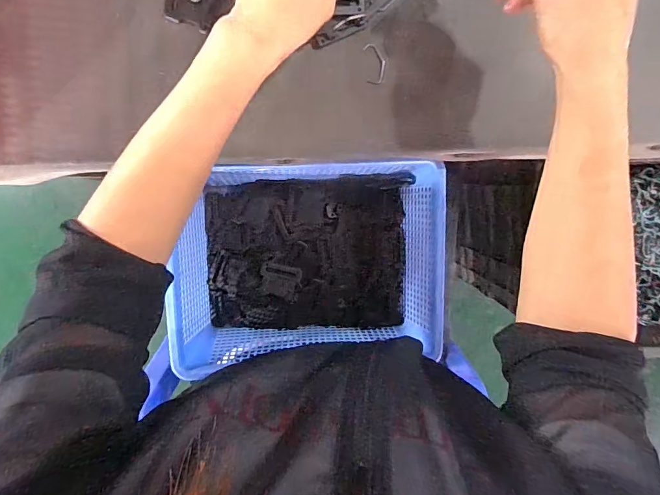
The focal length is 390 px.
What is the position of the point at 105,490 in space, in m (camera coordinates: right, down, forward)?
(-0.112, 0.121, 0.192)

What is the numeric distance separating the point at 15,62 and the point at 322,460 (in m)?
0.430

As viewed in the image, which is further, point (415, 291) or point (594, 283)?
point (415, 291)

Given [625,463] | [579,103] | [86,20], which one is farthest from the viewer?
[86,20]

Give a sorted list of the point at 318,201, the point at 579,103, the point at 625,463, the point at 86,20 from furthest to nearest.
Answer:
the point at 318,201, the point at 86,20, the point at 579,103, the point at 625,463

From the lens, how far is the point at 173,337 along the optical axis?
1.382ft

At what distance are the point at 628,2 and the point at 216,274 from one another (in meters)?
0.455

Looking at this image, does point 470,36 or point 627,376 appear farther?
point 470,36

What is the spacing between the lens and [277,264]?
0.500m

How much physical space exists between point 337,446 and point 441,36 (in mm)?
357

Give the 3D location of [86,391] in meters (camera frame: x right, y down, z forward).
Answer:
(-0.143, 0.084, 0.226)

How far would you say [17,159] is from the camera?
0.362 metres

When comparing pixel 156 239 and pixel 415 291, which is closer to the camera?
pixel 156 239

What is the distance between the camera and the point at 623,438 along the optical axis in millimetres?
258

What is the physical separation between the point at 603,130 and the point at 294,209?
314 mm

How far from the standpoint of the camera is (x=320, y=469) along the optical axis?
22.9 cm

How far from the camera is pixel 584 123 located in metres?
0.274

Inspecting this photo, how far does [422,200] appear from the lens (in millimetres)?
467

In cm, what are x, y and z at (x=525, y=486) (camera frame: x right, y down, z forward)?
(11.0, 13.5, 23.1)

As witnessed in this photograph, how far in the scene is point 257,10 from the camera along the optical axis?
0.270 meters

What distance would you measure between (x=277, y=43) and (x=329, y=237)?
10.08 inches

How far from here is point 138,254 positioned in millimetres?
278

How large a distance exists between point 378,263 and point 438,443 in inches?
10.91
